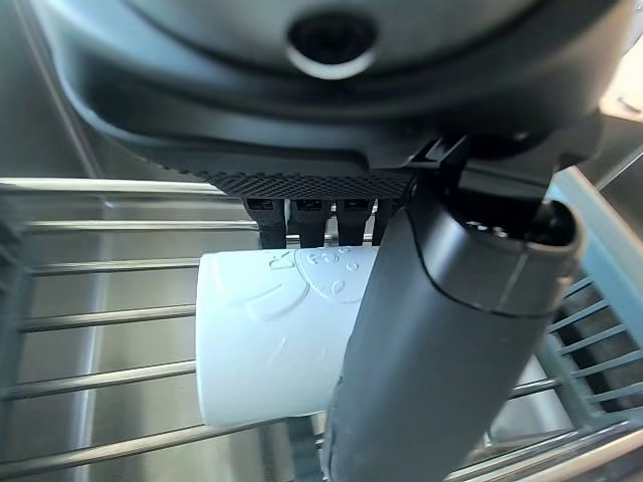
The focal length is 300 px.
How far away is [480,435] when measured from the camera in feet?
0.267

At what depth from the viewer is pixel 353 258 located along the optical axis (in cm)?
12.0

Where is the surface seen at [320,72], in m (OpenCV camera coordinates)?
(-0.002, -0.027, 0.045)

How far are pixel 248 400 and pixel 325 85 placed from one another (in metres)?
0.102

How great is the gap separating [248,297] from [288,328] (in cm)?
1.8

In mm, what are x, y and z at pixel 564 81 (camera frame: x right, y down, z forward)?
(34, -26, 46)

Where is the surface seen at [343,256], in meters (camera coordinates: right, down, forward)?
(0.002, 0.001, 0.120)

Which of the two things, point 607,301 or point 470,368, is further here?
point 607,301

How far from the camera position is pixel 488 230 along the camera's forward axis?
5.9 centimetres

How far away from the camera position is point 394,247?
7.4 cm

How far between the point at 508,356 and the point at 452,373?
13 mm

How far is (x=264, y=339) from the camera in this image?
106 mm

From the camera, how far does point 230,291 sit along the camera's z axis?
0.357 ft

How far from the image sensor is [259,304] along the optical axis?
10.8cm

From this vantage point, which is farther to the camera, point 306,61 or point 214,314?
point 214,314

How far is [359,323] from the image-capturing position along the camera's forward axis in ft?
0.294

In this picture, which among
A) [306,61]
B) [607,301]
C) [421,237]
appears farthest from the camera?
[607,301]

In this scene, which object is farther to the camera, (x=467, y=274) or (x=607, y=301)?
(x=607, y=301)

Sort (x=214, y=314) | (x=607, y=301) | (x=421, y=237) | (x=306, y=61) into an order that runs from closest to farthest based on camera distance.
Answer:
(x=306, y=61)
(x=421, y=237)
(x=214, y=314)
(x=607, y=301)

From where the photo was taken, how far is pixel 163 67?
1.72 inches

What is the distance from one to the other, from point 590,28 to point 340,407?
10.7cm

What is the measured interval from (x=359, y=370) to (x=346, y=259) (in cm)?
4.4

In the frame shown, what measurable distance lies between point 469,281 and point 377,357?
3.5 cm
